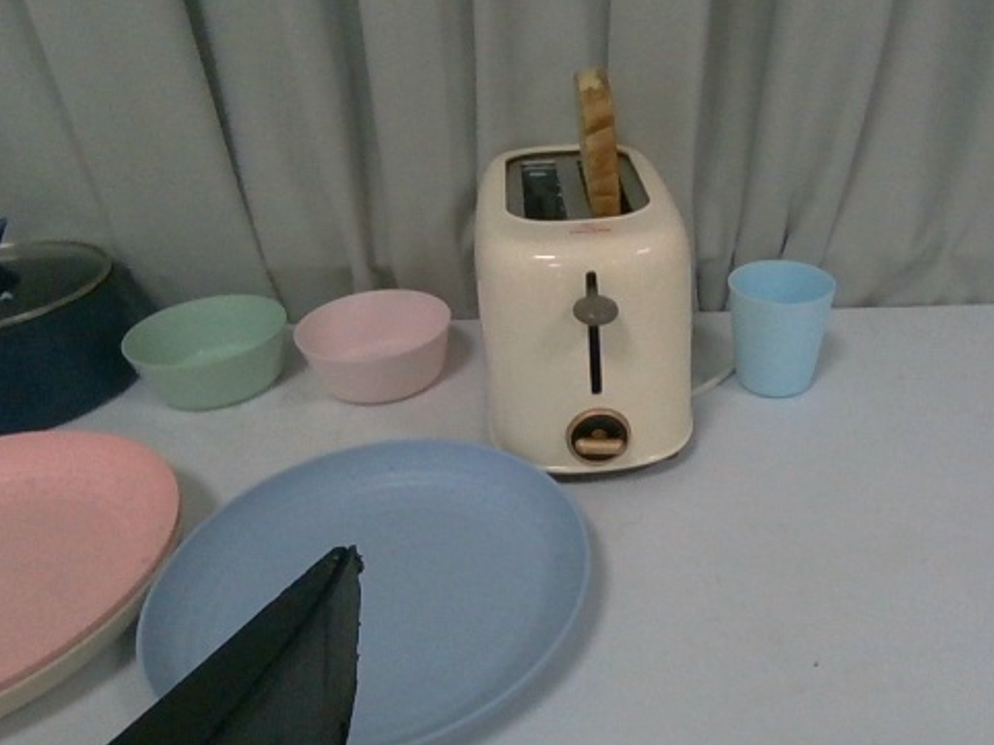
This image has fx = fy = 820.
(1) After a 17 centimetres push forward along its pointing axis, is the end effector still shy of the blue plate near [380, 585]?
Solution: yes
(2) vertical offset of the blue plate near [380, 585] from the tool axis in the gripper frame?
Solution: The gripper should go 26.2 centimetres down.
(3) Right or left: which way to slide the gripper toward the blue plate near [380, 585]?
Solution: Left, I think.
